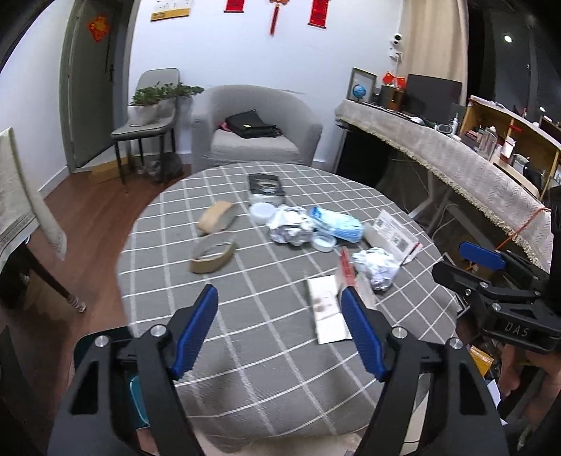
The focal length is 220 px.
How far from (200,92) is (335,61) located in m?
1.05

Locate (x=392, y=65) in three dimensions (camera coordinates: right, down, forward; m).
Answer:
(0.995, -1.462, 1.250)

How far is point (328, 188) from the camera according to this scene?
16.39 inches

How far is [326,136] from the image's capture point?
168.9cm

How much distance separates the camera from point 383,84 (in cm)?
137.3

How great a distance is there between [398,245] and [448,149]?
0.75m

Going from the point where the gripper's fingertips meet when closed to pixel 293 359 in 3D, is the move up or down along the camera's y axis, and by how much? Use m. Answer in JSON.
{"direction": "down", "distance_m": 0.071}

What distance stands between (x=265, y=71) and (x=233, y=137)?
2.214 ft

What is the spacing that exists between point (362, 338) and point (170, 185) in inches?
59.04

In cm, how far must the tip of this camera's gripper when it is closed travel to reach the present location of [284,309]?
7.5

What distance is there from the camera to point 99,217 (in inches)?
38.11

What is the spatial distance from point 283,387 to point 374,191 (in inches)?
17.25

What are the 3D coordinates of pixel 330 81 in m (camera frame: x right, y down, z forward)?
(0.405, -1.195, 1.367)

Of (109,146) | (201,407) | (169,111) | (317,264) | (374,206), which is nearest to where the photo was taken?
(201,407)

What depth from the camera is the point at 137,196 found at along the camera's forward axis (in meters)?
1.18

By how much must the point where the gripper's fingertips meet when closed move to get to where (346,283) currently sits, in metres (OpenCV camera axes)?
(0.061, 0.011, 0.054)

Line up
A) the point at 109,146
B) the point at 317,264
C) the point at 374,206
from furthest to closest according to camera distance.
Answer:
the point at 109,146
the point at 374,206
the point at 317,264

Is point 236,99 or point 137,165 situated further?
point 137,165

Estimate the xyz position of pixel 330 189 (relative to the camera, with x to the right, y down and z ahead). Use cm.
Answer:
(10.1, -8.4, 41.1)

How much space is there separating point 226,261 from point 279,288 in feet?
0.22

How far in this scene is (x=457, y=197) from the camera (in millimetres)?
835

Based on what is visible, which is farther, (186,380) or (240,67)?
(240,67)

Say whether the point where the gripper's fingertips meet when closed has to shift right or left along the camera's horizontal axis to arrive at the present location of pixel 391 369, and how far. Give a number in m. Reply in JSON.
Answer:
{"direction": "right", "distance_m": 0.037}

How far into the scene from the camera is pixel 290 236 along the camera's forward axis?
9.99 inches

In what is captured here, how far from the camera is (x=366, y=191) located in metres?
0.44

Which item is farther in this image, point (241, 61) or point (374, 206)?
point (241, 61)

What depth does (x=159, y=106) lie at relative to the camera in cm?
107.9
